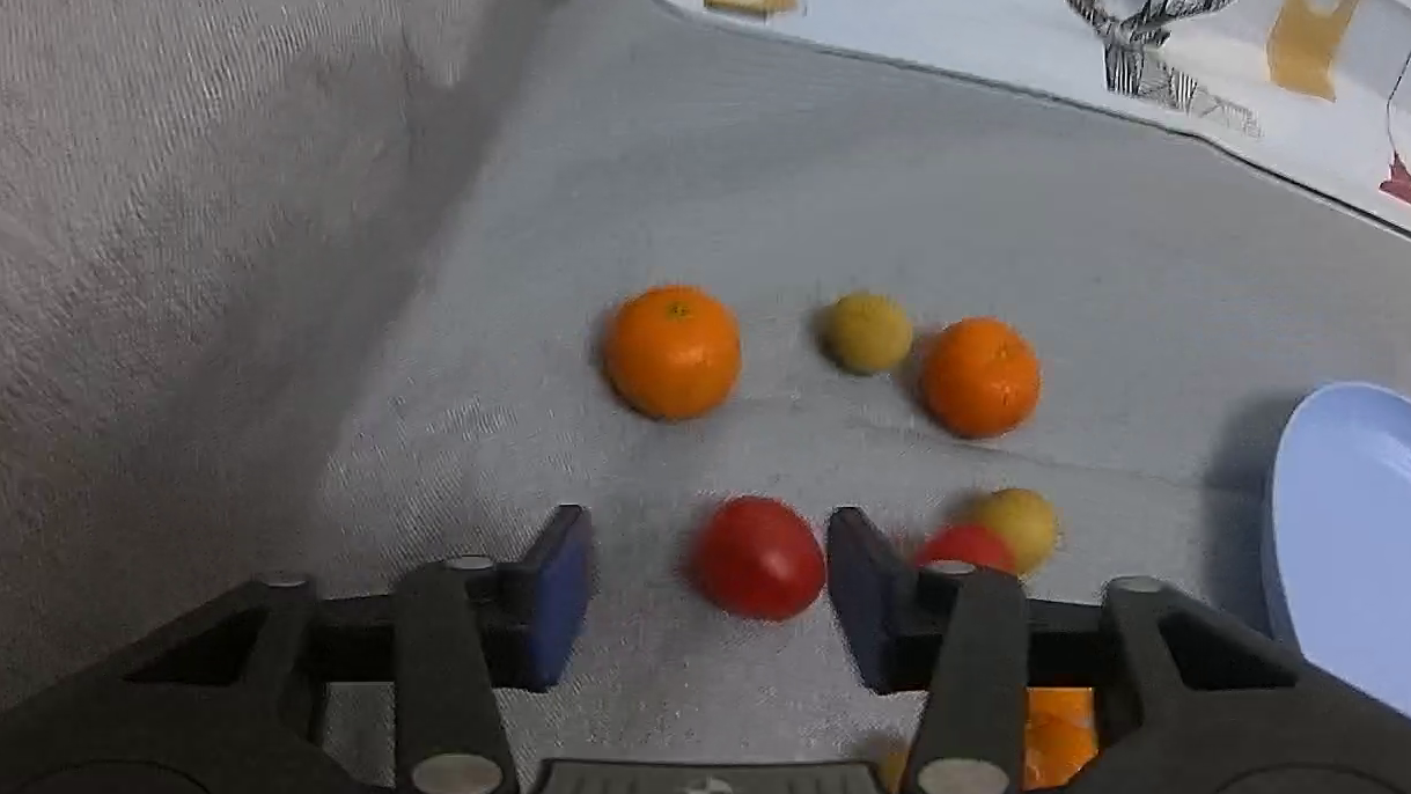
Estimate the small round red tomato near (755, 565)'s real width, not how big it looks in the image. In millimeters, please. Number only.
33
Depth-wise, which is further back, the blue plate near (1398, 565) or the small round red tomato near (755, 565)?
blue plate
Judging from the image, how far is the blue plate near (1398, 565) from the grey cloth near (261, 116), in millimeters? Number only.
406
Give the depth of the grey cloth near (261, 116) relative to the camera. In millimeters, please. Number only.
127
